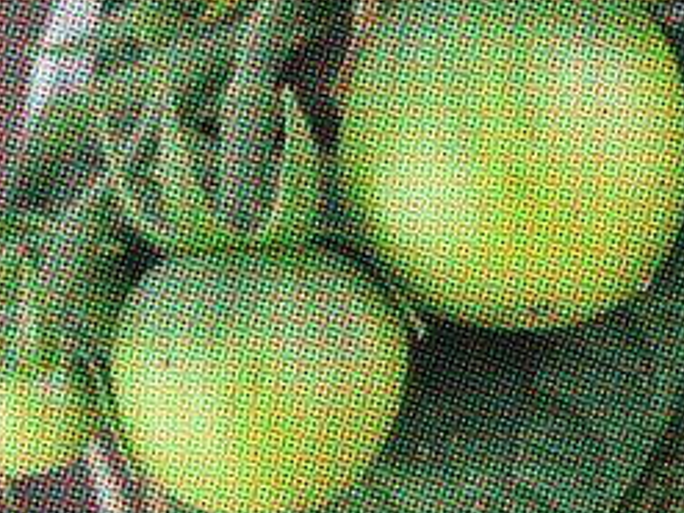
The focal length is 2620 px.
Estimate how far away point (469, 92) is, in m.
0.352
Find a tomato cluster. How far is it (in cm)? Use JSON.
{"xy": [408, 117], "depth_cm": 35.4}
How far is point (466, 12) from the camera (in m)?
0.360
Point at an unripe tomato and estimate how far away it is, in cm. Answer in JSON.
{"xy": [516, 148], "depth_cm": 34.9}
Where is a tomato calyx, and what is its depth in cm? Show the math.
Location: (198, 203)
Opposite edges: (114, 192), (322, 187)
Size in pixels = sqrt((322 - 114)**2 + (192 - 187)**2) = 208 px
Physical size ~ 2.8 cm
Depth = focal length * physical size / size in pixels = 2620 * 2.8 / 208 = 35.3 cm
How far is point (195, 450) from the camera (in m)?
0.346
